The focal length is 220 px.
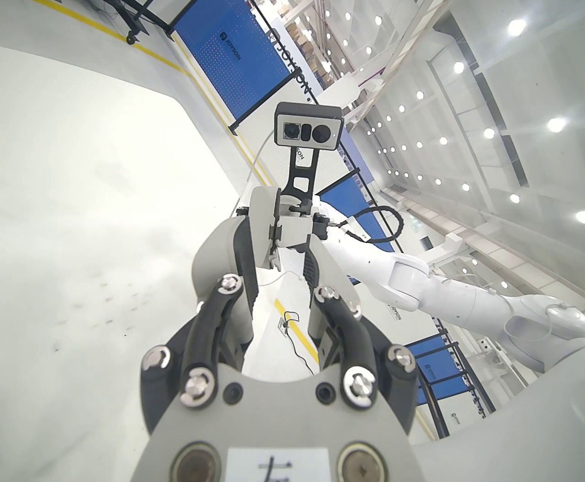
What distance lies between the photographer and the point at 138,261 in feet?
0.927

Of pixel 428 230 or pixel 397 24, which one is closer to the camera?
pixel 397 24

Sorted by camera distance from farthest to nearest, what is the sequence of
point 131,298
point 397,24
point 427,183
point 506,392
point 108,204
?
point 427,183
point 397,24
point 506,392
point 108,204
point 131,298

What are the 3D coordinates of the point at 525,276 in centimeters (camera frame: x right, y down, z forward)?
(485.9, 75.0, 440.9)

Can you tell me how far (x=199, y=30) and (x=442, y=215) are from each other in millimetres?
7183

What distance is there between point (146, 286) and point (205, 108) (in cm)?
275.1

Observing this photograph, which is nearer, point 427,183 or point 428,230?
point 428,230

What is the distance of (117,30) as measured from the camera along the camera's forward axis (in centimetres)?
154.4

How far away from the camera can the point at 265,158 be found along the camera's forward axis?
298.9cm

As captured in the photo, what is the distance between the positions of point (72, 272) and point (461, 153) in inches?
285.42

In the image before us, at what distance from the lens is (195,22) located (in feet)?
7.727

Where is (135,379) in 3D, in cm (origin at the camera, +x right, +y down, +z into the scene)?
(-16.9, 14.9, 22.0)

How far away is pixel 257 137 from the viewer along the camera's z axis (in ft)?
9.375

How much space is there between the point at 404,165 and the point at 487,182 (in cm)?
275.2

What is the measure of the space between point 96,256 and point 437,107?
7186 millimetres

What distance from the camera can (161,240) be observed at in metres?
0.332

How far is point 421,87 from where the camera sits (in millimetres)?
5436

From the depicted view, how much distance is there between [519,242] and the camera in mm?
4886

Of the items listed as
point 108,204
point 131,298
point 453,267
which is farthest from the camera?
point 453,267

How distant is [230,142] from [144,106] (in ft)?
7.969

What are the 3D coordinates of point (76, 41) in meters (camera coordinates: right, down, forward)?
(-1.321, -1.227, 1.127)

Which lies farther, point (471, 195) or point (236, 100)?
point (471, 195)

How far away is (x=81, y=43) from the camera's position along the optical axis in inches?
45.83
